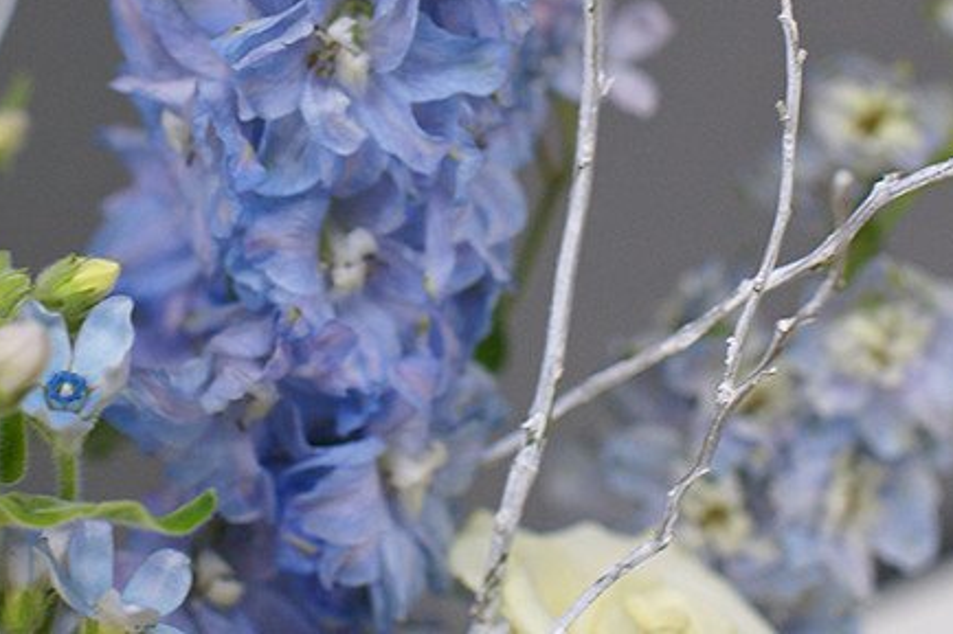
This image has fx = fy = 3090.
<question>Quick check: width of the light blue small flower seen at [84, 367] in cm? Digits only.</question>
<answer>2.5</answer>
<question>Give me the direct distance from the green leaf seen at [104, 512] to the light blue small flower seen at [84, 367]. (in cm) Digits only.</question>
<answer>3.6</answer>
